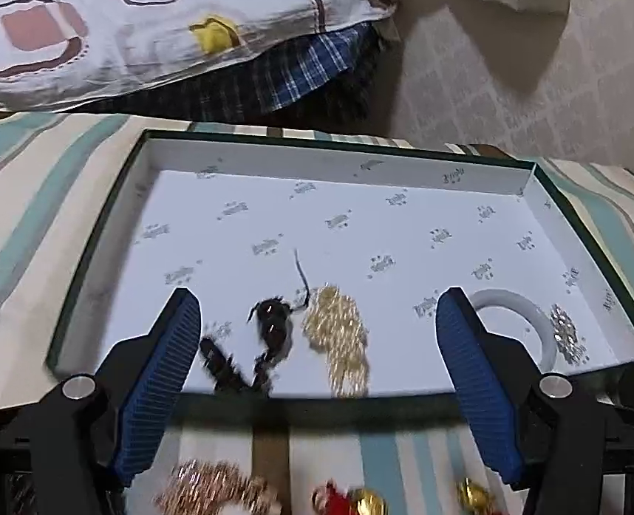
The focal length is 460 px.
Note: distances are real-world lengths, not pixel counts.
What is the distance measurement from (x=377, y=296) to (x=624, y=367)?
6.17 inches

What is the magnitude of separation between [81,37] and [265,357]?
0.56 meters

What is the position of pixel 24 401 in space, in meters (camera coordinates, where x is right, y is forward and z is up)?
(-0.142, 0.184, -0.077)

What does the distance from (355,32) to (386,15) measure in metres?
0.11

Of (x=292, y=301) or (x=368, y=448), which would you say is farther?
(x=292, y=301)

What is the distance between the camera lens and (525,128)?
2.796 feet

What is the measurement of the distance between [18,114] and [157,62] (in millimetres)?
239

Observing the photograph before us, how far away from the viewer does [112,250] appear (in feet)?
0.85

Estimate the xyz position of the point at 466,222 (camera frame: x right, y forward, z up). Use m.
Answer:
(0.117, 0.342, 0.025)

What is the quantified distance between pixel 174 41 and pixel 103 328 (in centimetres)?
52.6

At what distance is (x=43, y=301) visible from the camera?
0.23 meters

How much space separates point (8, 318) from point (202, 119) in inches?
23.29

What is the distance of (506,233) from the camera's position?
338 mm

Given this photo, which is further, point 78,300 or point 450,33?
point 450,33

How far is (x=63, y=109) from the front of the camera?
0.49 meters

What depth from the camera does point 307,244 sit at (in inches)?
11.83

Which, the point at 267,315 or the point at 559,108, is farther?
the point at 559,108

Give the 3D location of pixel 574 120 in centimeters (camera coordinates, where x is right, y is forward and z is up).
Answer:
(51.5, 77.3, 25.4)

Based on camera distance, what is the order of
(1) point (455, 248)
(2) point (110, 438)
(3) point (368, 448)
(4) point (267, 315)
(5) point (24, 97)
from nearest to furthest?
(2) point (110, 438) → (3) point (368, 448) → (4) point (267, 315) → (1) point (455, 248) → (5) point (24, 97)

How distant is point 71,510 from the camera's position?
0.167ft

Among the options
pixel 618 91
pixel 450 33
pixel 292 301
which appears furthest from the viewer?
pixel 450 33

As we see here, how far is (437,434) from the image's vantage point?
8.33 inches

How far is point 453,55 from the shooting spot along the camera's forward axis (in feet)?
2.87
